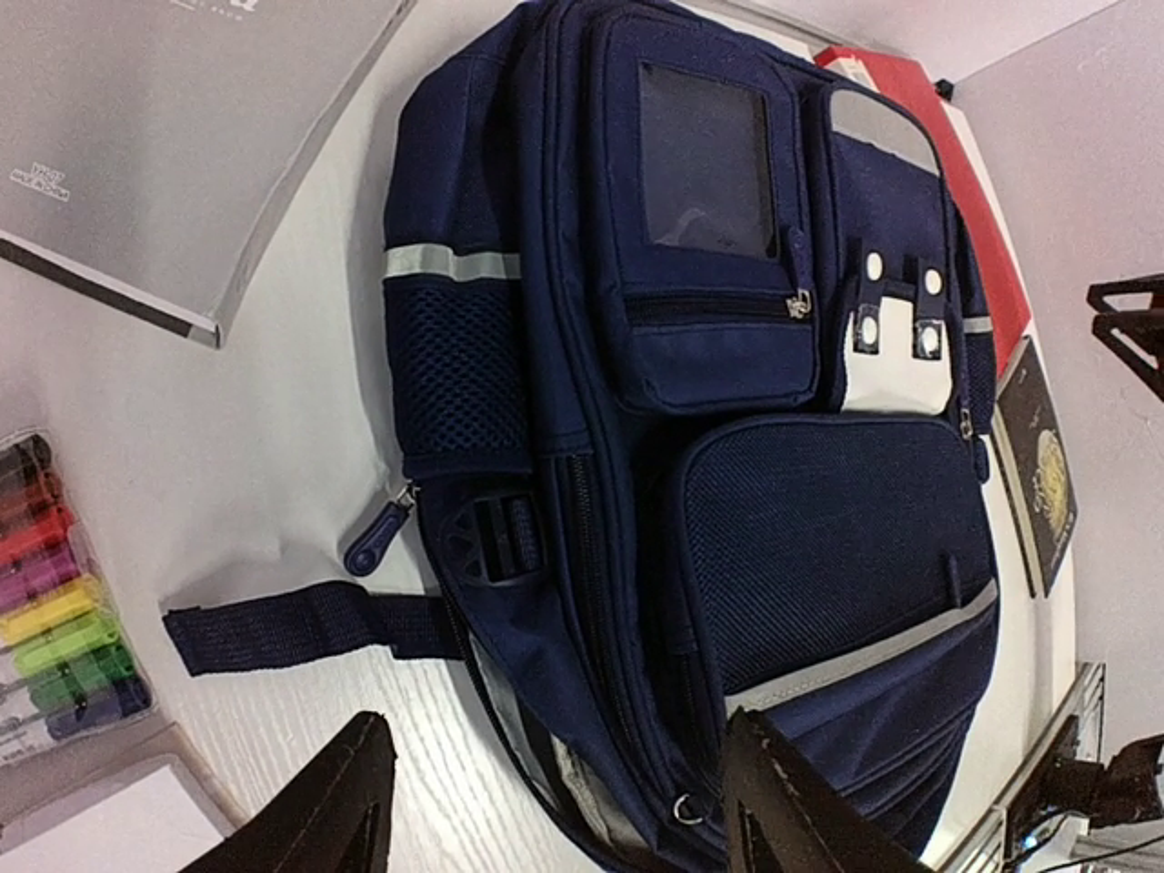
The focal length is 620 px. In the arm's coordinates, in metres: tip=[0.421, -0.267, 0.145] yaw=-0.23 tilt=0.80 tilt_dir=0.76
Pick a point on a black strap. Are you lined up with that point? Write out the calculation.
Black strap: pixel (324, 619)
Spot straight below the gripper: (390, 637)
Gap right in the picture ≈ -0.024 m
Gap up in the picture ≈ 0.007 m
Picture right, in the arm's axes = (cos(yaw), sin(yaw)) = (cos(-0.23), sin(-0.23)) = (0.974, -0.228)
Picture up, in the arm's axes = (-sin(yaw), cos(yaw)) = (0.228, 0.974)
Move = gap right × picture right + gap up × picture up = -0.024 × (0.974, -0.228) + 0.007 × (0.228, 0.974) = (-0.022, 0.012) m
Target = tip + move = (0.421, -0.267) + (-0.022, 0.012) = (0.399, -0.255) m
Distance to move = √((-0.022)² + 0.012²) = 0.025 m
Lined up (within 0.02 m)? 0.025 ≥ 0.02, so no
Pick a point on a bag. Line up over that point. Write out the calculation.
Bag: pixel (693, 350)
Spot straight below the gripper: (390, 637)
Gap right in the picture ≈ 0.095 m
Gap up in the picture ≈ 0.103 m
Picture right, in the arm's axes = (cos(yaw), sin(yaw)) = (cos(-0.23), sin(-0.23)) = (0.974, -0.228)
Picture up, in the arm's axes = (-sin(yaw), cos(yaw)) = (0.228, 0.974)
Move = gap right × picture right + gap up × picture up = 0.095 × (0.974, -0.228) + 0.103 × (0.228, 0.974) = (0.116, 0.079) m
Target = tip + move = (0.421, -0.267) + (0.116, 0.079) = (0.537, -0.188) m
Distance to move = √(0.116² + 0.079²) = 0.140 m
Lined up to begin with (within 0.02 m)? 0.140 ≥ 0.02, so no
